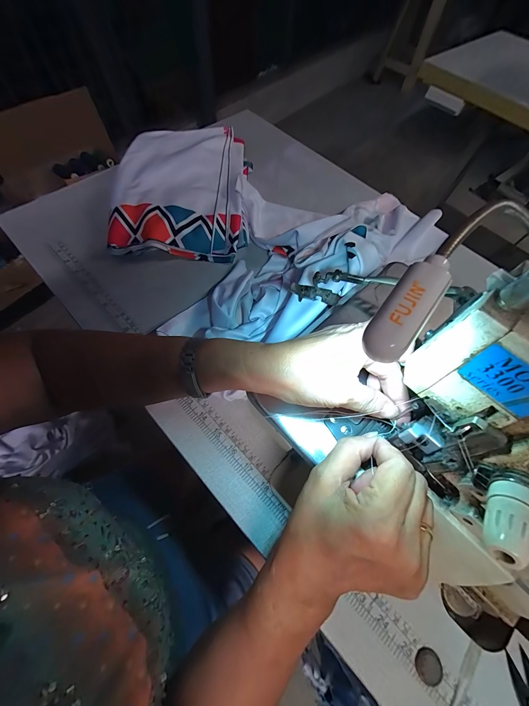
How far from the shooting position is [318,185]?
25.43 inches

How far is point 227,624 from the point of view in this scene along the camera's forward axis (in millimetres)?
207

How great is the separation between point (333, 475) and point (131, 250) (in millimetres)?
392

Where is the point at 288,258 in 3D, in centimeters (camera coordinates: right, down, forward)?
(3.5, -14.0, 40.4)

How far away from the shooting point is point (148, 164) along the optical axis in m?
0.436

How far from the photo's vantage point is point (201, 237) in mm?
404

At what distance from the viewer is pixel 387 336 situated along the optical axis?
109mm

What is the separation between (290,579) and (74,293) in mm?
409

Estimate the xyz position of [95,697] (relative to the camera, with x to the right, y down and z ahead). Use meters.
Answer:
(-0.091, 0.186, 0.147)

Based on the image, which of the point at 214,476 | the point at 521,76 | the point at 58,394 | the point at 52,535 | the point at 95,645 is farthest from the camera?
the point at 521,76

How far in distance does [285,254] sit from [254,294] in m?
0.099

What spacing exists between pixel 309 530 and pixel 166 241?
382 mm

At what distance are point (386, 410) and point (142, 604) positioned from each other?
23.1cm

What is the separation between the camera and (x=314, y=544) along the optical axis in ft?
0.545

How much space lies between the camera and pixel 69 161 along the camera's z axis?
42.98 inches

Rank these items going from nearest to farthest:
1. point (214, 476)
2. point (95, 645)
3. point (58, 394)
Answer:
point (95, 645)
point (58, 394)
point (214, 476)

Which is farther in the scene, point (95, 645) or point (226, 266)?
point (226, 266)

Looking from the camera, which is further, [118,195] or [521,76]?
[521,76]

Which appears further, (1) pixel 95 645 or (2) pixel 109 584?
(2) pixel 109 584

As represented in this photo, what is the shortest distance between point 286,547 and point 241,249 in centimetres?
37.3

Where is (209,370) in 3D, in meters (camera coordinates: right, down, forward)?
(-0.039, 0.013, 0.193)

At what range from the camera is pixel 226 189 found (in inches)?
17.29

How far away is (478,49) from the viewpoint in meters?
0.818
